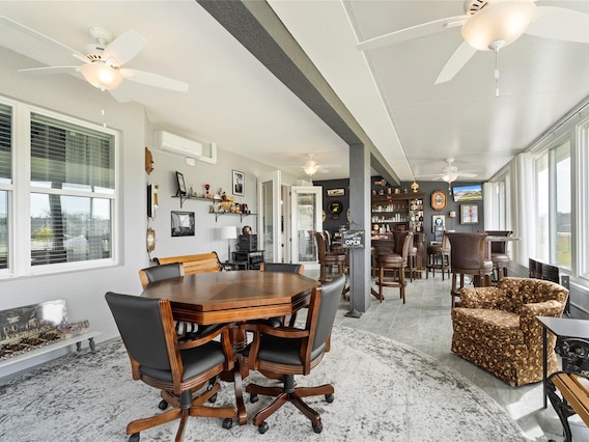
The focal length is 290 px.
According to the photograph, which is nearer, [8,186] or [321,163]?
[8,186]

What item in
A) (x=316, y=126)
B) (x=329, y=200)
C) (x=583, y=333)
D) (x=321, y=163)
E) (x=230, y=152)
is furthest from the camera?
(x=329, y=200)

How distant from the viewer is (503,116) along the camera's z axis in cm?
372

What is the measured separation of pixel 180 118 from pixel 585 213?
5.10 metres

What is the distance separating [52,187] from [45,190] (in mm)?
75

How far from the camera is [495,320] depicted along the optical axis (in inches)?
96.2

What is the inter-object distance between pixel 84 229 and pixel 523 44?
435 centimetres

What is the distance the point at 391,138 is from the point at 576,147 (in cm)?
219

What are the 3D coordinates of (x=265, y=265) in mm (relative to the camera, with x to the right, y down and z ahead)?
(-292, 453, 3015)

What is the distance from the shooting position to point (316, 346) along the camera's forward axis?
1.78 metres

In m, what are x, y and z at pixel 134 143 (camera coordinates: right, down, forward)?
(-1.91, -0.92, 3.51)

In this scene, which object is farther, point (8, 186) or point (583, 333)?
point (8, 186)

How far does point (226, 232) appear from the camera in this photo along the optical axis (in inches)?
200

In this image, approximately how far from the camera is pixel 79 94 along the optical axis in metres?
3.02

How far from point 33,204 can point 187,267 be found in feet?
6.10

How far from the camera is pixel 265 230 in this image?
653 cm

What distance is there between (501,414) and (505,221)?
22.8 feet

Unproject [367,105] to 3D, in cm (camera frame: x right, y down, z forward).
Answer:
(82, -130, 328)

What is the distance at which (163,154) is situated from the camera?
4318mm

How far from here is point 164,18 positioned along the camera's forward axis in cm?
204

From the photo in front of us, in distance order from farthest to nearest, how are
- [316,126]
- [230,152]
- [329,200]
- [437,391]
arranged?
[329,200] → [230,152] → [316,126] → [437,391]

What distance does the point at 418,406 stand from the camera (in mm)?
2001

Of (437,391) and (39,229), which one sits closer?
(437,391)
